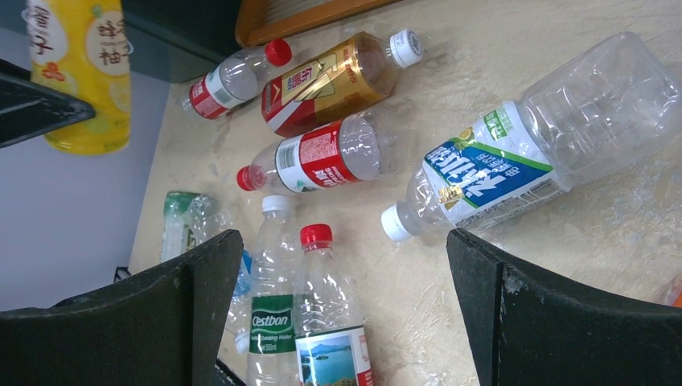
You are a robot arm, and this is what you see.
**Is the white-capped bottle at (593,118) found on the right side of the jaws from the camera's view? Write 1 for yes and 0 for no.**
1

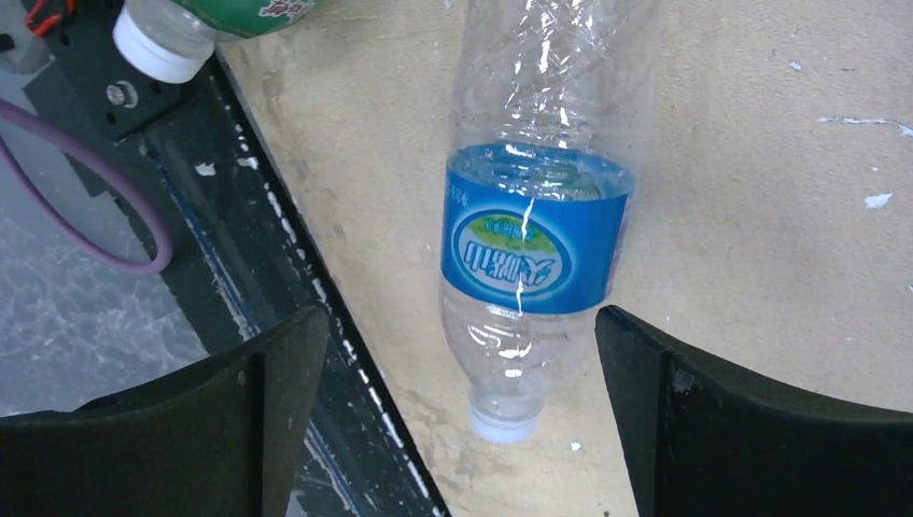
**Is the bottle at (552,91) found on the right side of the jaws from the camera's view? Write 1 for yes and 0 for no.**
1

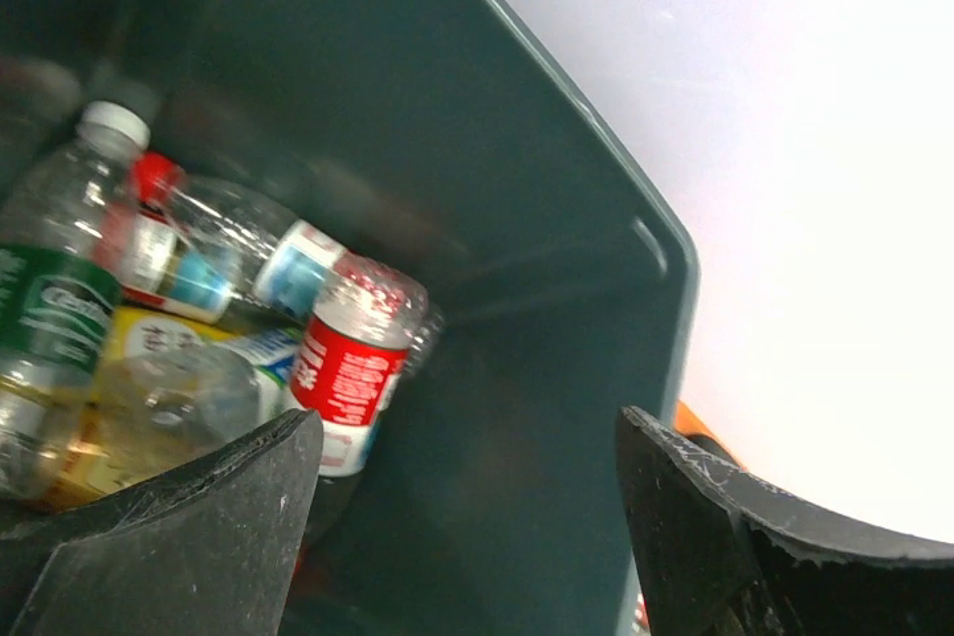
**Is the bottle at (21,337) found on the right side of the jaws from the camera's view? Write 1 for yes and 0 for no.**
0

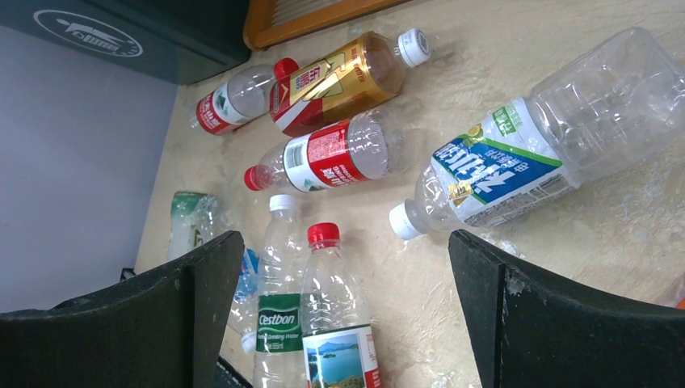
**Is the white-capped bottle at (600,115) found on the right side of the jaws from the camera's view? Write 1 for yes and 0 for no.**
1

